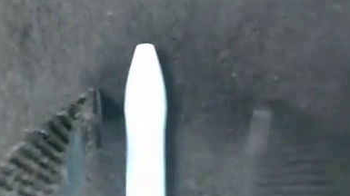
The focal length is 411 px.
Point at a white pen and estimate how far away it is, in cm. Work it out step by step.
Location: (145, 148)
Opposite edges: (125, 158), (165, 158)
Span in the image = 165 - 125 = 40 px
True span ≈ 1.1 cm
Distance = focal length * true span / span in the image = 411 * 1.1 / 40 = 11.3 cm
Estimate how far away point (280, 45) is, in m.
0.115
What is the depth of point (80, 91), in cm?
11.9
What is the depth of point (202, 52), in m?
0.116
